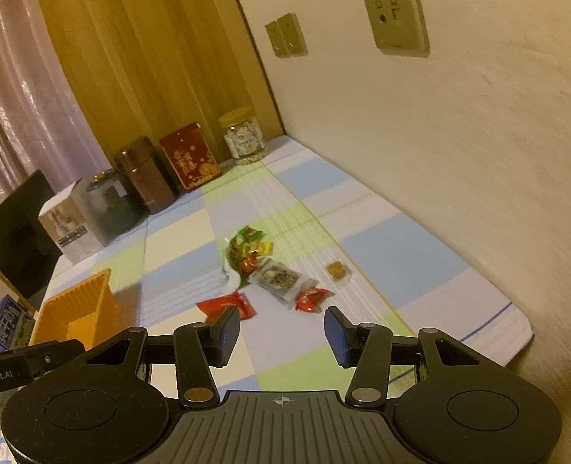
**What's the camera's distance to point 290,309?
[A] 19.2 cm
[B] 124.4 cm
[C] 66.7 cm
[D] 35.8 cm**
D

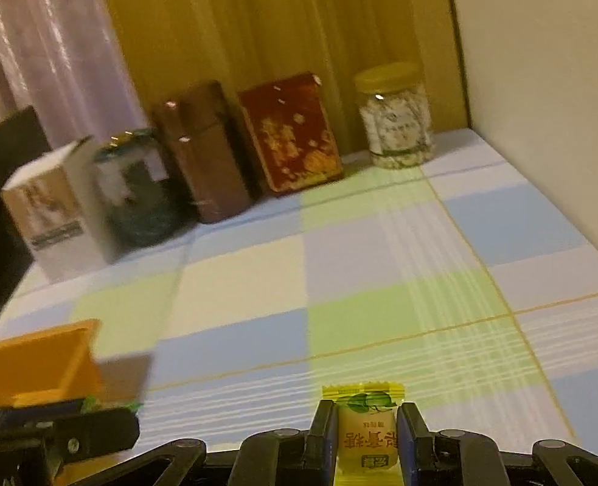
**What's the camera's distance to point 294,80?
[A] 107.6 cm
[B] 58.5 cm
[C] 197.6 cm**
B

